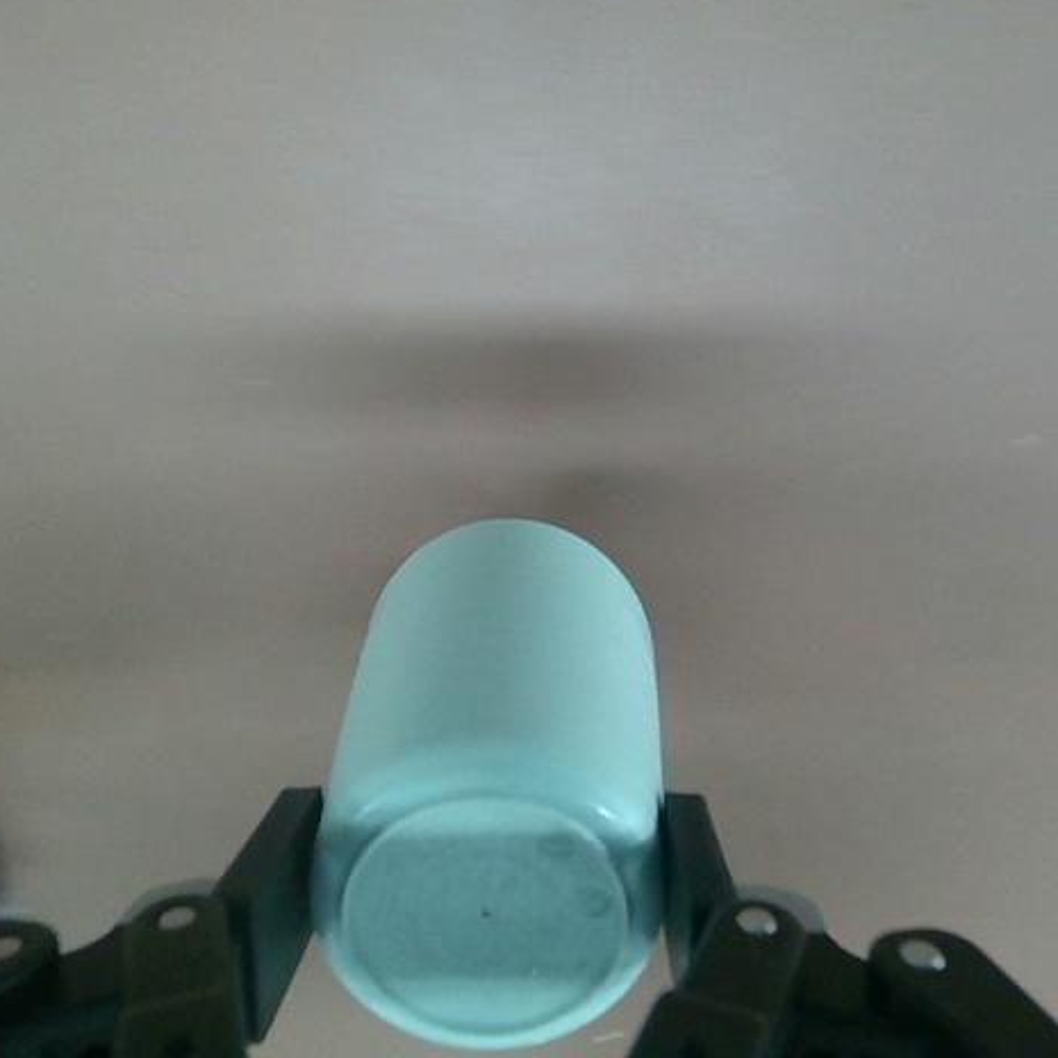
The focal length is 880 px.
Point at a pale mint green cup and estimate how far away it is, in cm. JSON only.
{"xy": [488, 874], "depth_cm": 13.2}
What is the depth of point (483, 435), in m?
0.342
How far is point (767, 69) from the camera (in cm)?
30.7
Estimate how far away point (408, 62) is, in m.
0.305
